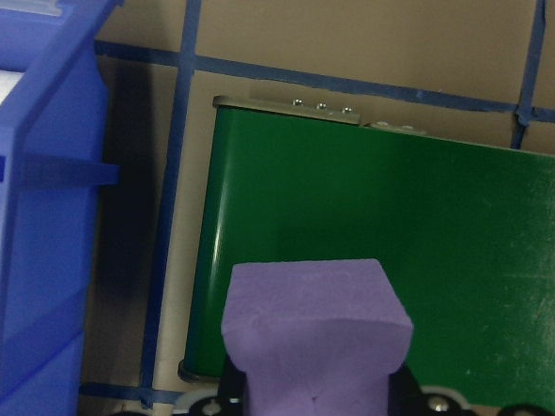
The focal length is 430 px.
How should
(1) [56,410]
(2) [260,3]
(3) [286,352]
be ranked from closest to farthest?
(3) [286,352] → (1) [56,410] → (2) [260,3]

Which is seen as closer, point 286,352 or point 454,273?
point 286,352

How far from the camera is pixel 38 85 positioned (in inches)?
7.26

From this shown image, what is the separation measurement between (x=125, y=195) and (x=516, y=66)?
11.45 inches

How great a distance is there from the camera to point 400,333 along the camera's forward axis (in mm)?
135

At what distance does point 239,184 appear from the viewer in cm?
23.9

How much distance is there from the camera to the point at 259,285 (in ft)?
0.532

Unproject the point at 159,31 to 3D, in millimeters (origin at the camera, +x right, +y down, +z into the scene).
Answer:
(-81, -121, 298)

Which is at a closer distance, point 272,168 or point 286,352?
point 286,352

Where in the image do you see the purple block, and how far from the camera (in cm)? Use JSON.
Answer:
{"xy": [314, 337], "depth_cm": 13.7}

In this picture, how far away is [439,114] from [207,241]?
0.619 feet

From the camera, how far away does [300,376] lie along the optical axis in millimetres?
139

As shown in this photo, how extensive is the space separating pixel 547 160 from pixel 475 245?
64mm

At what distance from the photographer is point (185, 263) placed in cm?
30.9

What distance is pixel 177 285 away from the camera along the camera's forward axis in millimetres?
309

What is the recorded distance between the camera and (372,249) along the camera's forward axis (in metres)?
0.244

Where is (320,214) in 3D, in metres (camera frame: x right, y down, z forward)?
(0.024, 0.004, 0.242)

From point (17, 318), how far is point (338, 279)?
0.148m
